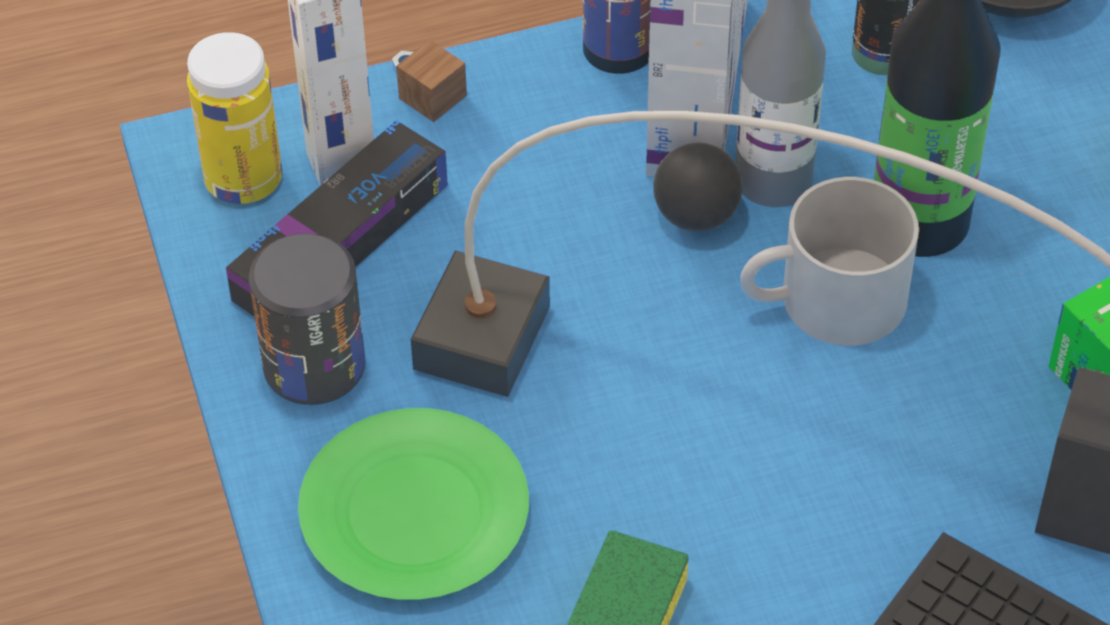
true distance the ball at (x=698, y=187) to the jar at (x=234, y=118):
0.3 metres
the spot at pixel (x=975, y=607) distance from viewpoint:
1.8 metres
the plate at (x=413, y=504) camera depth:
1.8 metres
